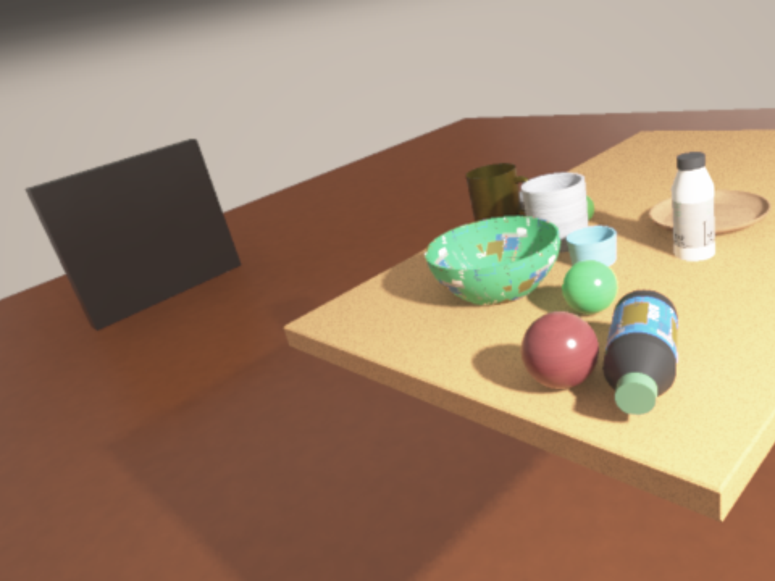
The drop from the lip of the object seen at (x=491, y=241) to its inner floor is 58 millimetres.
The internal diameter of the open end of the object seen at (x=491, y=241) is 152 millimetres.
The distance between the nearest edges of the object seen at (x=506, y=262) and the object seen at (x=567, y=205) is 29 millimetres.
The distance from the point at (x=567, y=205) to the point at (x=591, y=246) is 79 millimetres.
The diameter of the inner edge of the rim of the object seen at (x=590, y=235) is 55 millimetres.
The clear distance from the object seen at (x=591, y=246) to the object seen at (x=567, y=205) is 18 millimetres.
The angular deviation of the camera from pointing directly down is 67°.
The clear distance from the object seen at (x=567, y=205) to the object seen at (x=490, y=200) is 40 millimetres.
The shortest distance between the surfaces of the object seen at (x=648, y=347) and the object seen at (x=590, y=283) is 45 millimetres.
